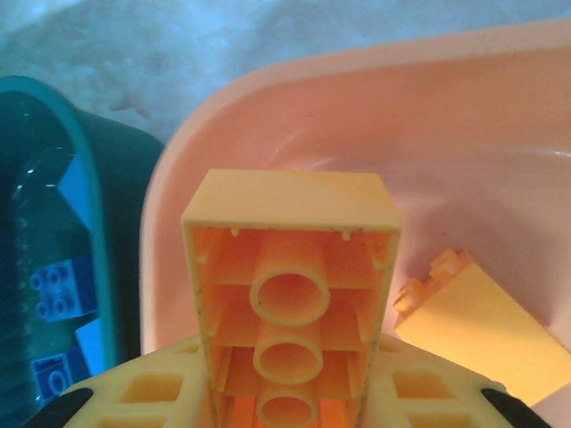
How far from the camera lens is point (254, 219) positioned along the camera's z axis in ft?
0.162

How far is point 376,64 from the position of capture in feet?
0.254

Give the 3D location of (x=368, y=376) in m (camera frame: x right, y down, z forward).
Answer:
(0.015, 0.028, 0.062)

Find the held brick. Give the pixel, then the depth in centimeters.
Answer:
(289, 267), 5.2 centimeters

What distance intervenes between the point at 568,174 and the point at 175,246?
130 mm

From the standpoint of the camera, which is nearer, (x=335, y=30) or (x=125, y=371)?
(x=125, y=371)

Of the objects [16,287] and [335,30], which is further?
[16,287]

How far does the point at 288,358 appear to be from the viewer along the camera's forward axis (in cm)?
6.3

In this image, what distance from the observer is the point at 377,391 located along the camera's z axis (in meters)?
0.062

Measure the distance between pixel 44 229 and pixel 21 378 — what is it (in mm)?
98

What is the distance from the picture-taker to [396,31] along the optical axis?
0.449ft

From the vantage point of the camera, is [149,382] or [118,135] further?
[118,135]

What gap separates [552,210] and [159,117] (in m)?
0.178

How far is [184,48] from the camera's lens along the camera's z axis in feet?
0.579

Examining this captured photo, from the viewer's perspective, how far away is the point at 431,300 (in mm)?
105

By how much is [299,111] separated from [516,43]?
2.13 inches

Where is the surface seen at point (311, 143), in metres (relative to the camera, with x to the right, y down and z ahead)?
(0.009, -0.027, 0.127)

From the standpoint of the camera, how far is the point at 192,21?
17.4cm
